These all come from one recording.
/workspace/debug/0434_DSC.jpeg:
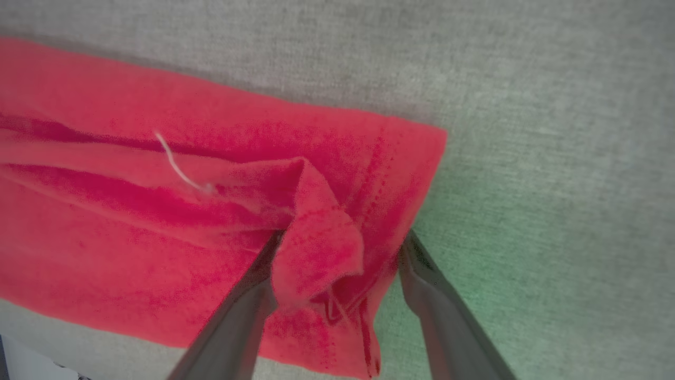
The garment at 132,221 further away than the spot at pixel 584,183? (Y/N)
Y
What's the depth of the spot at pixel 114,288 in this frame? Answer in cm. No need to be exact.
12
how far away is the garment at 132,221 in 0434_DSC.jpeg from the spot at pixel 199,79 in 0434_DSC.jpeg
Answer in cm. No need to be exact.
6
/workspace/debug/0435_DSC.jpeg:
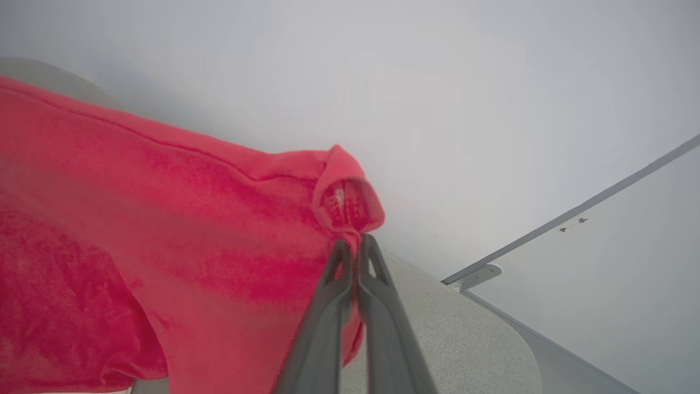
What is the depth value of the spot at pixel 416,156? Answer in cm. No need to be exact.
46
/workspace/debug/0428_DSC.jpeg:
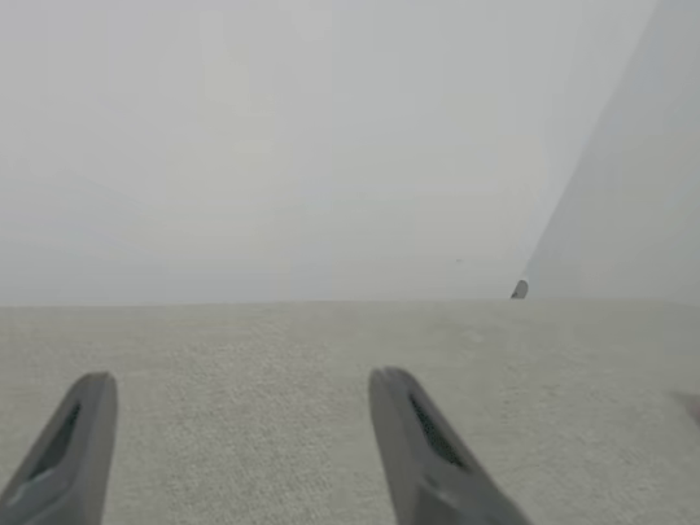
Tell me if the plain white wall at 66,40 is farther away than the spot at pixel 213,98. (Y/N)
N
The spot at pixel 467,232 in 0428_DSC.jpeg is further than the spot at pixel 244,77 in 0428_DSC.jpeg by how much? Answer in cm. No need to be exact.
19
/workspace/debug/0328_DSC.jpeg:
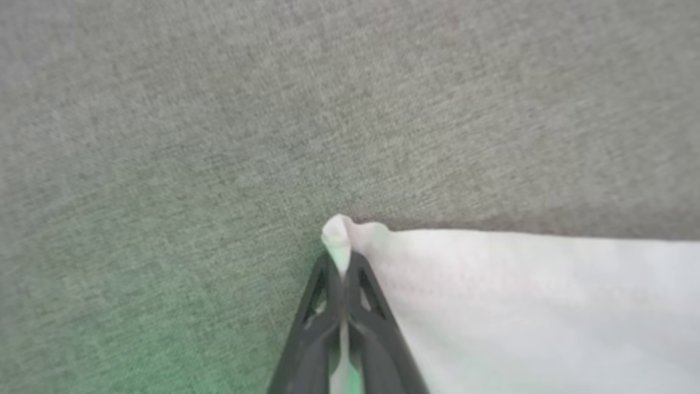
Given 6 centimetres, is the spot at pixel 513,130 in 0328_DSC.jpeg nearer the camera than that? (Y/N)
N
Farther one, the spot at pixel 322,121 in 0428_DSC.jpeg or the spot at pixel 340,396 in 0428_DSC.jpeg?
spot at pixel 322,121 in 0428_DSC.jpeg
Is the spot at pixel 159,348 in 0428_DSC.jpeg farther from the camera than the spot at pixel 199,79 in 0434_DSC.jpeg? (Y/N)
Y
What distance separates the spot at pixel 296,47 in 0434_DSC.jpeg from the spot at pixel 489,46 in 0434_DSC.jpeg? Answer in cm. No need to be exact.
6
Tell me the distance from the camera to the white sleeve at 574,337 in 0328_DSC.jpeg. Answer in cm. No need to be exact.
11
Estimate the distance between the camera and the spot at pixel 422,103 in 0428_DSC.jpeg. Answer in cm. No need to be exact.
52
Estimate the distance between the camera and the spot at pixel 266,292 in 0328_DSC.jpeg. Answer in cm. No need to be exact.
10
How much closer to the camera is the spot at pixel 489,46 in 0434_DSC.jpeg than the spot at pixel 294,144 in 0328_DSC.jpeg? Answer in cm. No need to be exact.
3
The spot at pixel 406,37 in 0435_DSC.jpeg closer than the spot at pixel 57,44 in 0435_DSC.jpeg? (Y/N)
Y
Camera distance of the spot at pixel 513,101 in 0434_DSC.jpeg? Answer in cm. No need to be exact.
8
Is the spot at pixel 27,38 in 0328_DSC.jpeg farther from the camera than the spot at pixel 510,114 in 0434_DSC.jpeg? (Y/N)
Y
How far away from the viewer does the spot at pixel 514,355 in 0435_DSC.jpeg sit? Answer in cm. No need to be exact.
41
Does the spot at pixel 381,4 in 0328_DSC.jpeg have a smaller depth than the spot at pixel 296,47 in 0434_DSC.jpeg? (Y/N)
N
